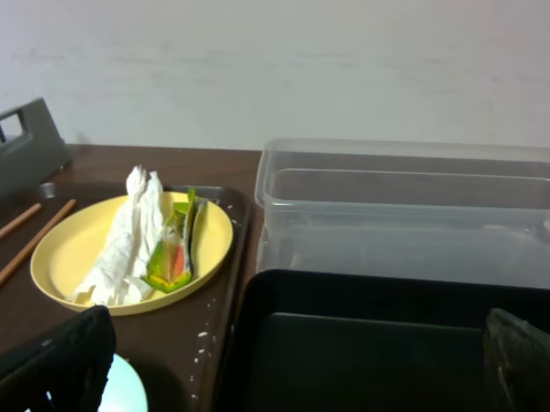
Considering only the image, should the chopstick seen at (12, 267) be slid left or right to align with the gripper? right
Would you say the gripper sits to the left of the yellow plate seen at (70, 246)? nope
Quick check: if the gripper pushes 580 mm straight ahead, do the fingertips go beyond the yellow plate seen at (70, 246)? yep
